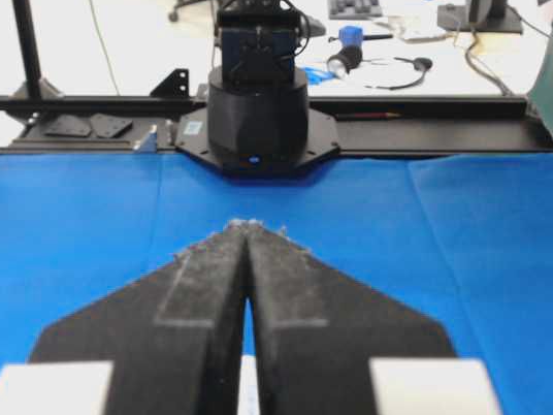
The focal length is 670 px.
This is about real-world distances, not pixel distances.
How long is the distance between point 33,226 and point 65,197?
6.1 centimetres

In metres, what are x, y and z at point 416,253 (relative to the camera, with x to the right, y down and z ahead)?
(0.136, 0.045, 0.659)

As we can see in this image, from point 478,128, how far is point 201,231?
0.42 metres

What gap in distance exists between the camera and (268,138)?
2.465 ft

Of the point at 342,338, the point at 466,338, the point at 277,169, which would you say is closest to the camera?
the point at 342,338

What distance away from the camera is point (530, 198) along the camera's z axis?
0.76 m

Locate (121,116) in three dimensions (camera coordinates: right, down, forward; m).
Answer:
(-0.211, -0.124, 0.905)

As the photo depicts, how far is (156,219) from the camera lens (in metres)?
0.69

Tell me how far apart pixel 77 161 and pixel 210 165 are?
16.6cm

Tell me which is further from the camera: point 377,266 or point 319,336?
point 377,266

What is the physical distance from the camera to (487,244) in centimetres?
67.5

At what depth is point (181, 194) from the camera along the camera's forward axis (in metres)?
0.74

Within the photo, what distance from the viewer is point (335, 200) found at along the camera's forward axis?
0.74m

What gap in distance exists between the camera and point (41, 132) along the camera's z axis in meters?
0.86

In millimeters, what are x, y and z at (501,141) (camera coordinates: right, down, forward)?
(284, -83, 858)

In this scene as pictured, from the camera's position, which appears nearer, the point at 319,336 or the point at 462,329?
the point at 319,336

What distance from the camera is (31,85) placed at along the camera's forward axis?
91.1 centimetres

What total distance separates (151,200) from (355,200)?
22.3 centimetres

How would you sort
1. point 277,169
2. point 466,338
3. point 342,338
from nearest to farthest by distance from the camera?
point 342,338 → point 466,338 → point 277,169

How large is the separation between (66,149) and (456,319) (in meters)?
0.51

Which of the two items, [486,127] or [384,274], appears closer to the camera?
[384,274]

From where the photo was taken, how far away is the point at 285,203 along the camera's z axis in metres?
0.73

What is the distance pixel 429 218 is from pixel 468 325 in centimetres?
16.7
